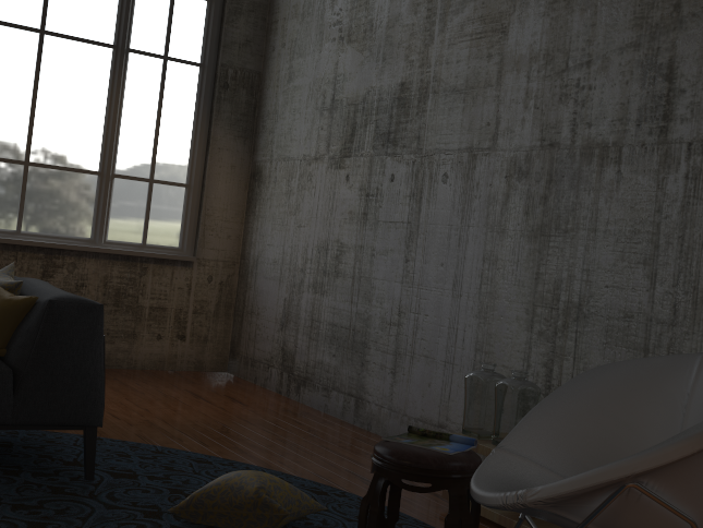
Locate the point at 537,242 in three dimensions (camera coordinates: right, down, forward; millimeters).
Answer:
(1008, -115, 5195)

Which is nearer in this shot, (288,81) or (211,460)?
(211,460)

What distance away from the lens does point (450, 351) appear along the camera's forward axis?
5.77 meters

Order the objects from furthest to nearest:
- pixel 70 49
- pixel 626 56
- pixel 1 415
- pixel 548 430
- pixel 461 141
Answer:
pixel 70 49 > pixel 461 141 > pixel 626 56 > pixel 1 415 > pixel 548 430

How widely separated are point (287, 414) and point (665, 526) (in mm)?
4532

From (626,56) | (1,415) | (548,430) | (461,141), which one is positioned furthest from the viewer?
(461,141)

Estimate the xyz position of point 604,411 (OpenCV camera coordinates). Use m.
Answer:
(0.79, 0.46, 3.01)

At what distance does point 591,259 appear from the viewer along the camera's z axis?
484cm

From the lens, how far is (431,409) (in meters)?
5.89

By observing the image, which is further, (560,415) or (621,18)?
(621,18)

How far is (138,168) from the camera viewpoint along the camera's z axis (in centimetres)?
804

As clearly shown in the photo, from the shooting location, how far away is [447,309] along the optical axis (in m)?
5.84

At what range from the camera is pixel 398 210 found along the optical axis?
6400 mm

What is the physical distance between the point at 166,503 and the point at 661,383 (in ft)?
7.46

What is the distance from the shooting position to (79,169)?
779 centimetres

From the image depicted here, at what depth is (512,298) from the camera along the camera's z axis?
17.5ft

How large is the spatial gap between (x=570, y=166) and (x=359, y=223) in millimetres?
2106

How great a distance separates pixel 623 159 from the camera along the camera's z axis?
185 inches

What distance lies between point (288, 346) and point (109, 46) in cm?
283

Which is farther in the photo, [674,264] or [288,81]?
[288,81]

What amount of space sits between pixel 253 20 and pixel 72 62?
63.4 inches

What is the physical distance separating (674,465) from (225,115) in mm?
6523

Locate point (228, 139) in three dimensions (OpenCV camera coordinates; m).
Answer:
(-1.06, -1.08, 8.35)
